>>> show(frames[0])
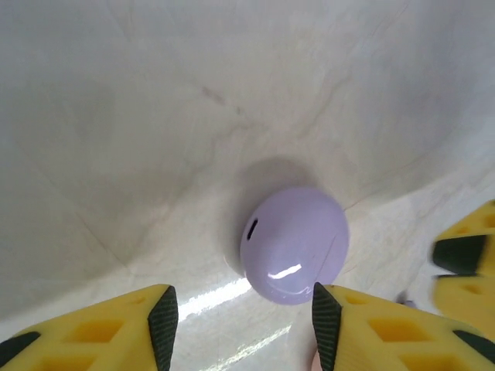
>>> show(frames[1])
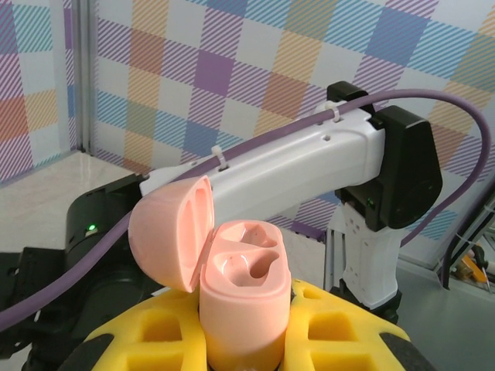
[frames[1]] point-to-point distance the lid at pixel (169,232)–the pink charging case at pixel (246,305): 2.4 cm.
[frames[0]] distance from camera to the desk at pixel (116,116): 9.3 cm.
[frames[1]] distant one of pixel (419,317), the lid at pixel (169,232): Pixel (419,317).
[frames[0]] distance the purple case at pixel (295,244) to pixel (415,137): 10.8 cm.
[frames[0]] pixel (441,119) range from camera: 18.2 cm.
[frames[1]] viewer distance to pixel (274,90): 70.1 cm.
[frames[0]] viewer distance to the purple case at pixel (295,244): 11.7 cm.
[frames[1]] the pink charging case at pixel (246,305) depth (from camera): 5.8 cm.
